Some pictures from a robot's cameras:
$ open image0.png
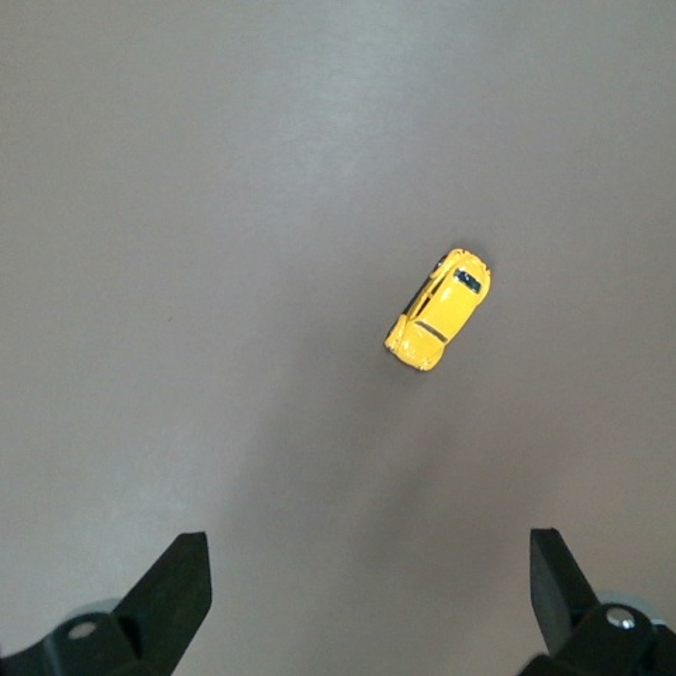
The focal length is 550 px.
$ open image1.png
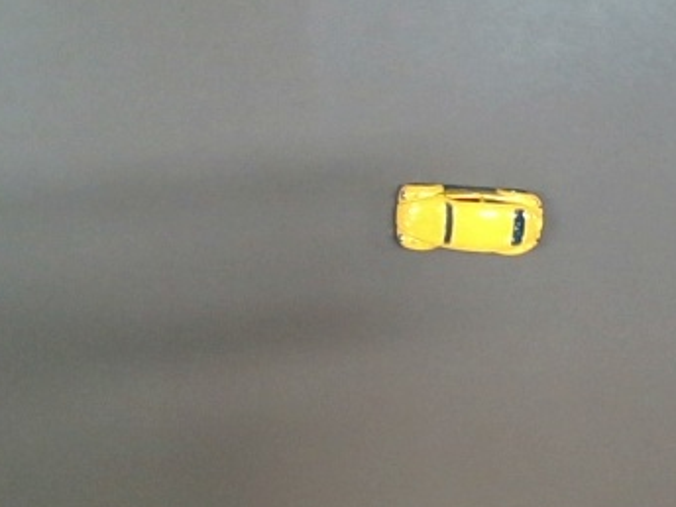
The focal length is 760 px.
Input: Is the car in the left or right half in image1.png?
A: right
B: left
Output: A: right
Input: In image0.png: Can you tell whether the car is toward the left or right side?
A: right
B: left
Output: A: right
